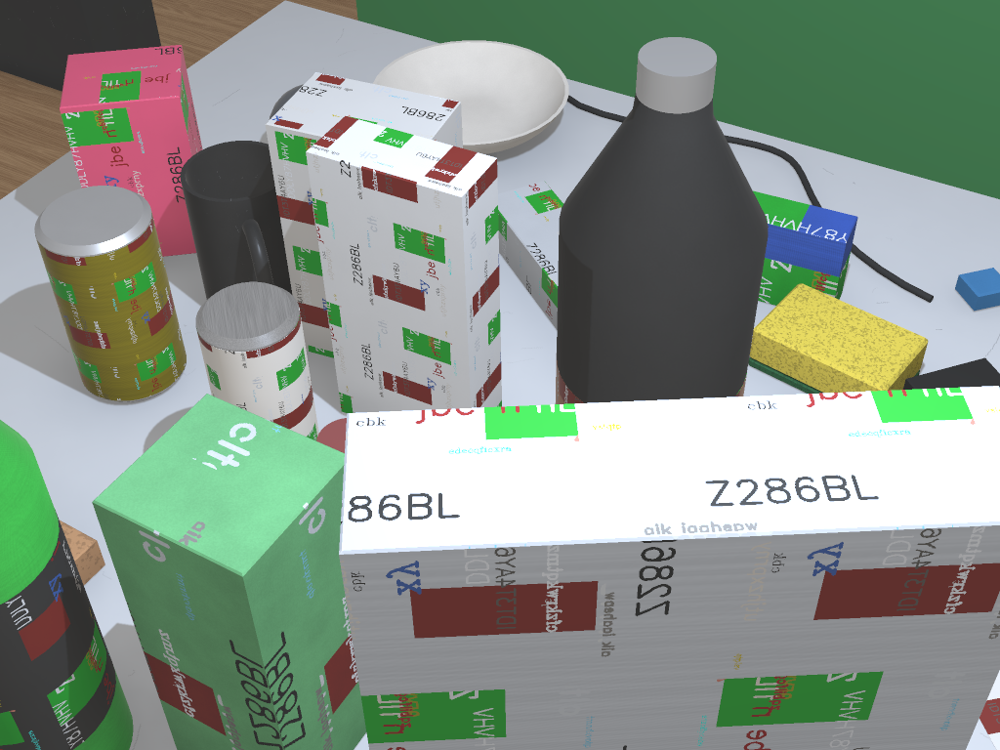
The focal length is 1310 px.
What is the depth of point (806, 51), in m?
1.100
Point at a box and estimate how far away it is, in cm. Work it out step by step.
Pixel: (408, 269)
Edge pixels: (321, 266), (498, 257)
Size in the image = sqrt((498 - 321)^2 + (266 - 257)^2) = 177 px
Physical size ≈ 10.0 cm
Distance from the camera = focal length * physical size / size in the image = 1310 * 10.0 / 177 = 74.0 cm
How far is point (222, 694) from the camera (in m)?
0.565
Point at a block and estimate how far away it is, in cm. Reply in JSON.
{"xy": [979, 288], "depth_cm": 86.1}
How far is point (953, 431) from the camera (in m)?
0.397
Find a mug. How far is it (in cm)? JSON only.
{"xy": [236, 223], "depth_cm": 80.6}
